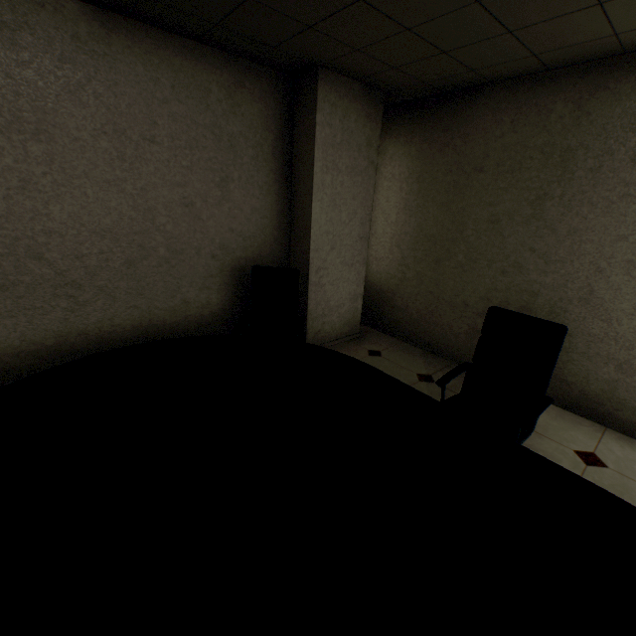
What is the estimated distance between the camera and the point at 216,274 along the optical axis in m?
3.38

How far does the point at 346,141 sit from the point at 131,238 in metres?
2.39

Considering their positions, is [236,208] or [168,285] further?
[236,208]

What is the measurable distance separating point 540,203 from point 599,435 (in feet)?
7.16

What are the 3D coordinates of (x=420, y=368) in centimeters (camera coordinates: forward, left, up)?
(382, -124, -60)

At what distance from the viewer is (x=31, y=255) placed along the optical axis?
240cm

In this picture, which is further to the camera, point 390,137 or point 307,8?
point 390,137

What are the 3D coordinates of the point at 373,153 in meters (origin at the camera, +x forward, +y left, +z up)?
(3.76, -0.65, 1.94)

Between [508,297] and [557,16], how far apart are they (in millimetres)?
2241

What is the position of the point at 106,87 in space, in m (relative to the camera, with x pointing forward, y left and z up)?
(2.39, 1.58, 1.73)

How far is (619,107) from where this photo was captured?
2520 millimetres

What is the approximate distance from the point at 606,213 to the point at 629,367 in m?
1.34

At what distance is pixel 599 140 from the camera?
2641 millimetres

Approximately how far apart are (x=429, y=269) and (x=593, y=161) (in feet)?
5.82

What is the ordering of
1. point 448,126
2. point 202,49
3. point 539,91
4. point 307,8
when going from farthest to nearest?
point 448,126, point 539,91, point 202,49, point 307,8

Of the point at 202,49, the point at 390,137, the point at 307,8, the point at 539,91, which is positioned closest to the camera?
the point at 307,8

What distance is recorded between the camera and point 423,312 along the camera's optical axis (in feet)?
13.8

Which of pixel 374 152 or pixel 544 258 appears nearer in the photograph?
pixel 544 258

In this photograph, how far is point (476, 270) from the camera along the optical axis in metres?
3.59

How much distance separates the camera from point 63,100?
2260 mm

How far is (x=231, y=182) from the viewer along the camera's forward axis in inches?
126

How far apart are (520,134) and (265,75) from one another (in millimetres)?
2521

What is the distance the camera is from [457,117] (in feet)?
11.3
